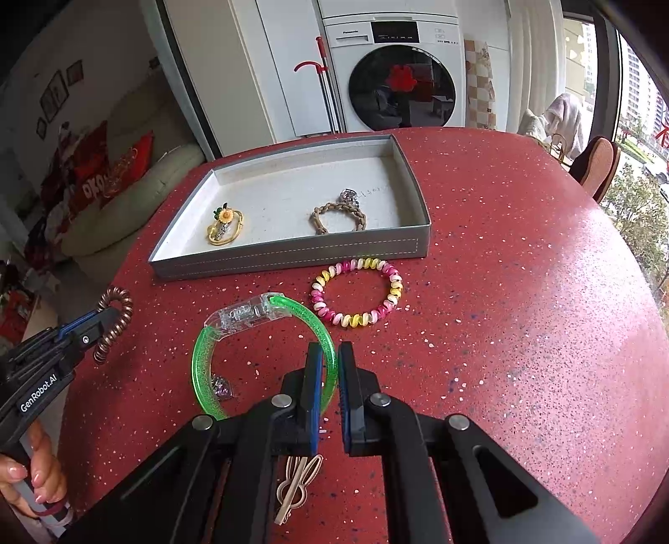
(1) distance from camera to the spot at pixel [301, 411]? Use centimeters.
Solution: 7.0 cm
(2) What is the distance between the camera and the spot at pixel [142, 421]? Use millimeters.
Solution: 165 mm
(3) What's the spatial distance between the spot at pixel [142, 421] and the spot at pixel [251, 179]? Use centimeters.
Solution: 36.1 cm
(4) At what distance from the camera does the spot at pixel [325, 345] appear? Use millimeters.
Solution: 119 mm
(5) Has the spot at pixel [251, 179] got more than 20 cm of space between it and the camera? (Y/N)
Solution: Y
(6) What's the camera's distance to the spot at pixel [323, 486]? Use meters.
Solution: 0.123 m
